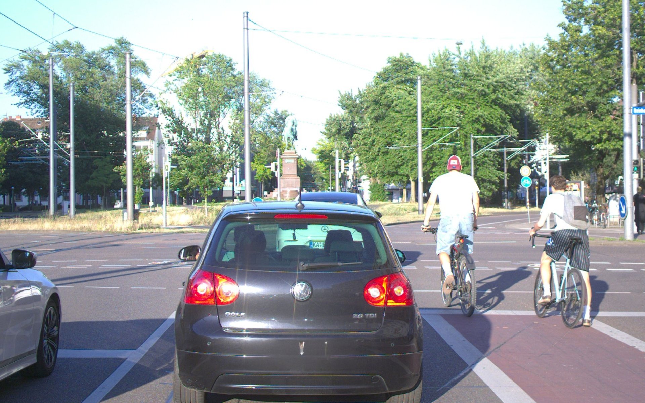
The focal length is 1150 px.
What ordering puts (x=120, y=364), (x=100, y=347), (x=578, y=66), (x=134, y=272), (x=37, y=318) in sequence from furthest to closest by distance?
(x=578, y=66), (x=134, y=272), (x=100, y=347), (x=120, y=364), (x=37, y=318)

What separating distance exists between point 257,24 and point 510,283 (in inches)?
1789

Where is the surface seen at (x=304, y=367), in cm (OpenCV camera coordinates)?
(-11, 110, 748)

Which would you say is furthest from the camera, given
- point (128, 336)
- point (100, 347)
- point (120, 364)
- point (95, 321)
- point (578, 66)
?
point (578, 66)

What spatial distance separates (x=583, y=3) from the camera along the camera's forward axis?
6059 cm

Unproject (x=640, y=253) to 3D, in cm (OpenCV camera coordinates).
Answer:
(762, 133, 2738)

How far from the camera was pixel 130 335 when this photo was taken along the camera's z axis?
12.1 meters

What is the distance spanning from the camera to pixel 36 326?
8.71 meters

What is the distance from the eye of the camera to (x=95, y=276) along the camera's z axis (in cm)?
1948

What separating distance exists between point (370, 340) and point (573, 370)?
11.0 feet

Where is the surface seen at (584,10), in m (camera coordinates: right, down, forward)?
(13.99, -9.84, 61.09)

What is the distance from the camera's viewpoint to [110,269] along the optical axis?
21.2 m

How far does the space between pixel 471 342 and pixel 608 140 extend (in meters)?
49.8

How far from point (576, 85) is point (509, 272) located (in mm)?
42080

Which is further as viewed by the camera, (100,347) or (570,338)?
(570,338)

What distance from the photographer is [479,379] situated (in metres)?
9.52

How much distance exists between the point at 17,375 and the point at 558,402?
3969 millimetres

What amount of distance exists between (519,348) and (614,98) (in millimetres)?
51368

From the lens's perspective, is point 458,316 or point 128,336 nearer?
point 128,336

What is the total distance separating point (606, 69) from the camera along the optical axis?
6085 centimetres

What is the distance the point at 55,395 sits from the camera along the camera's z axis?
28.5 feet

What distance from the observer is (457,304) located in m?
15.1

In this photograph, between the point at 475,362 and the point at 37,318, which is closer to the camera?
the point at 37,318
